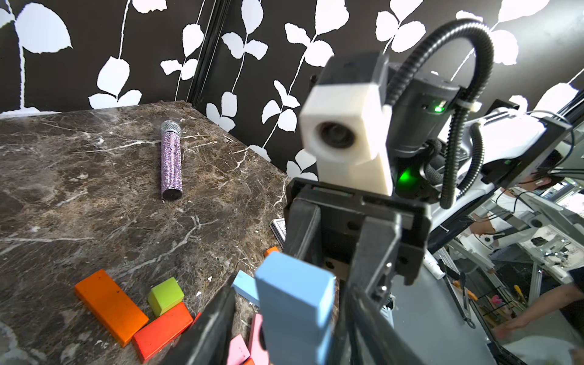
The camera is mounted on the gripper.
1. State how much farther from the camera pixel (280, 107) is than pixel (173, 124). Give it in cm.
23
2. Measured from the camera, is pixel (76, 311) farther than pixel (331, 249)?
Yes.
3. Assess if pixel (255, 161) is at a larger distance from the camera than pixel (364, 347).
Yes.
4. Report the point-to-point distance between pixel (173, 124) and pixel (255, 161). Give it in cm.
26
